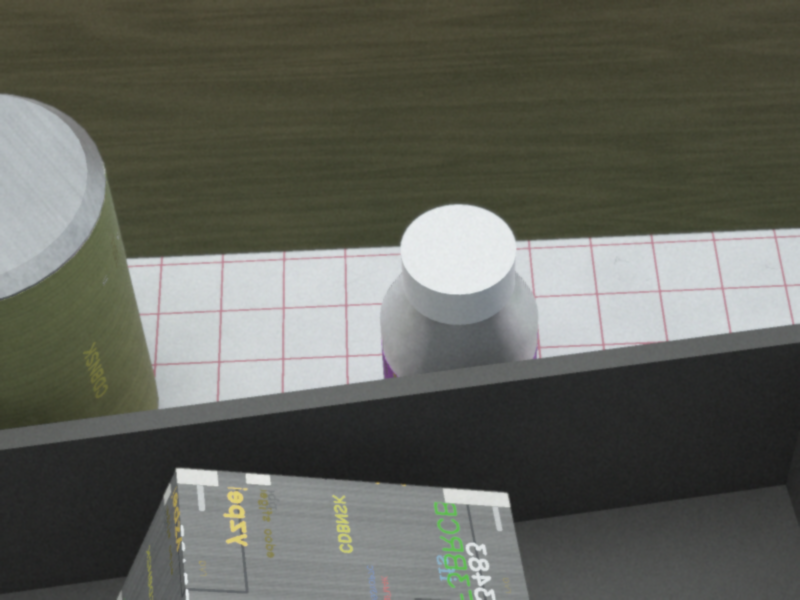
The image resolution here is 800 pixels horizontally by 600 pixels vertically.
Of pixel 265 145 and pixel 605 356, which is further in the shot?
pixel 265 145

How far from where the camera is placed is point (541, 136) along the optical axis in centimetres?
106.6

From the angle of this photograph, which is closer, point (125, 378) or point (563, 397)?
point (563, 397)

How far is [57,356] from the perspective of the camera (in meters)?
0.478

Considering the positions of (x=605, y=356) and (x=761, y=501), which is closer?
(x=605, y=356)

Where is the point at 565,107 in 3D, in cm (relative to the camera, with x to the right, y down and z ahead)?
(9.6, -11.1, 104.7)

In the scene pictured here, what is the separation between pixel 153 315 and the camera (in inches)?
22.82

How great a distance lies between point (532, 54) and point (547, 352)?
473 millimetres

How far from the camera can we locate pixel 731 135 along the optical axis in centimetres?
107.0

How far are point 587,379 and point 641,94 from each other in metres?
0.591

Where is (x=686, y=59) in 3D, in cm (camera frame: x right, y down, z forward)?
(16.1, -13.5, 101.9)

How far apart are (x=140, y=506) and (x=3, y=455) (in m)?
0.045

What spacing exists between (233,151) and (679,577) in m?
0.606

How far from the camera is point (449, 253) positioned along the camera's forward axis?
1.545 ft

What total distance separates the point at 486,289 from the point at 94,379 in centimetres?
11.3

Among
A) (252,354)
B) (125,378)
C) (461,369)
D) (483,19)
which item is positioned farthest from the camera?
(483,19)

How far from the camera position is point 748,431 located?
504 millimetres

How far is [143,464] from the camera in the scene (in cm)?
47.5

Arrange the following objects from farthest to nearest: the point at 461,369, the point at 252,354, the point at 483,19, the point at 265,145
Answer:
1. the point at 265,145
2. the point at 483,19
3. the point at 252,354
4. the point at 461,369

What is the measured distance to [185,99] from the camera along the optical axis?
1032mm

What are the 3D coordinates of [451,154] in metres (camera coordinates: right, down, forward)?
(0.031, -0.086, 1.076)

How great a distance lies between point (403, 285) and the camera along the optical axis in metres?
0.479

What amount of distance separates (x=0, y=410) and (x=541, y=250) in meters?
0.192
